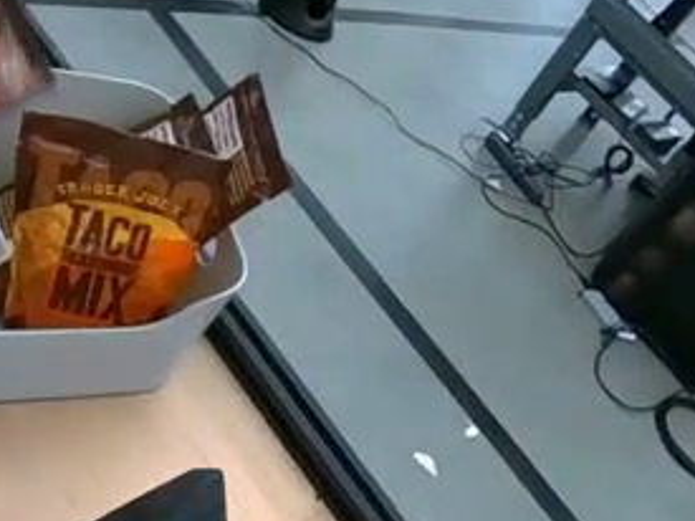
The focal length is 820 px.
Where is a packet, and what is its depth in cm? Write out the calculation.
Pixel: (117, 193)
Edge pixels: (14, 219), (196, 233)
Span in the image = sqrt((196 - 14)^2 + (233 - 219)^2) = 183 px
True span ≈ 7.2 cm
Depth = focal length * true span / span in the image = 820 * 7.2 / 183 = 32.3 cm
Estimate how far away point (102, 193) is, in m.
0.32
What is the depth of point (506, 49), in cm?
319.2
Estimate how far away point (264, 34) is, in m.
2.37
